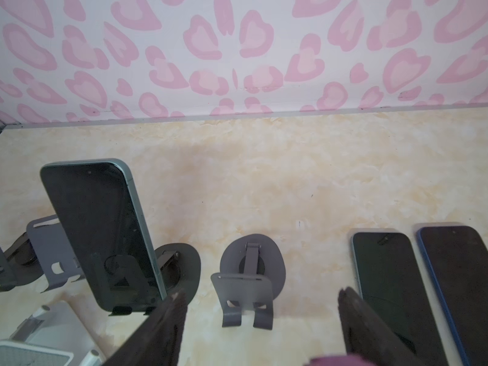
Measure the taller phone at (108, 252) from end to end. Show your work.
True span ≈ 14.7 cm
Endpoints: (81, 160), (127, 312)
Apparent span = √((127 - 81)² + (312 - 160)²) = 159 px
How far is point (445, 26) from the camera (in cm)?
31.2
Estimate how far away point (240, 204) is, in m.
0.314
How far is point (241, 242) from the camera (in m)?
0.281
